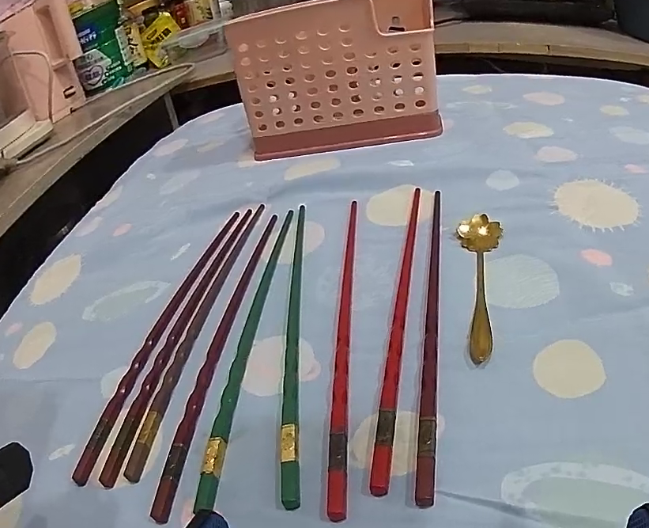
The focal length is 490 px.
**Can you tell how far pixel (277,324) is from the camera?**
roughly 27.8 cm

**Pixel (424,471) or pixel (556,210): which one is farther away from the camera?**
pixel (556,210)

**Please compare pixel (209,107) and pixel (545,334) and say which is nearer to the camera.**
pixel (545,334)

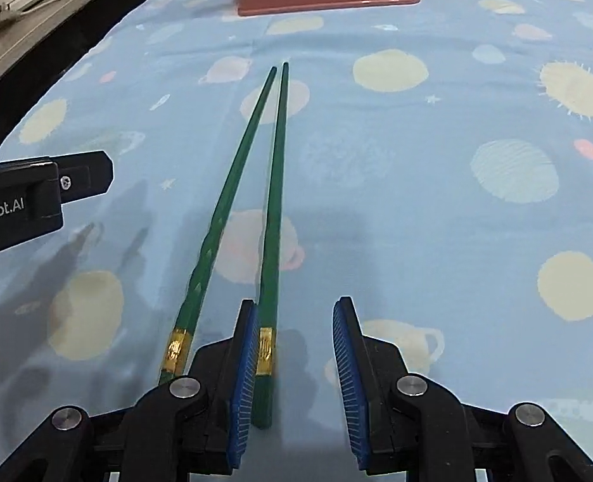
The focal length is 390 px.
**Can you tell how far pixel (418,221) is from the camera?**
roughly 17.4 cm

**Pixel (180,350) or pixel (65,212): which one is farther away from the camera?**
pixel (65,212)

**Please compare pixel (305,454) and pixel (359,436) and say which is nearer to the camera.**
pixel (359,436)

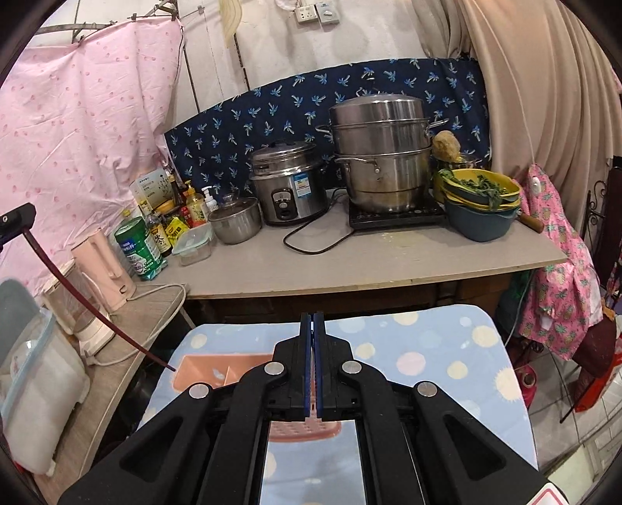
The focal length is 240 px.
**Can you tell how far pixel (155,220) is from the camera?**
roughly 80.3 cm

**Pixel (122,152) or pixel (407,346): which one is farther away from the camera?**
pixel (122,152)

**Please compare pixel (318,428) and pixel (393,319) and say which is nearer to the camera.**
pixel (318,428)

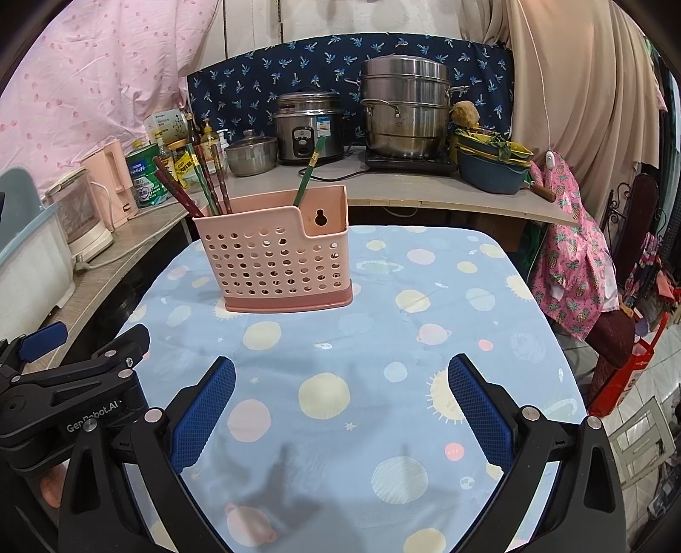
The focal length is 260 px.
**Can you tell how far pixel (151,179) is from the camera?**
roughly 63.5 cm

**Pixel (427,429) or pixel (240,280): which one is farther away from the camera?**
pixel (240,280)

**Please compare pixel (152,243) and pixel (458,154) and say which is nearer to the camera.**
pixel (152,243)

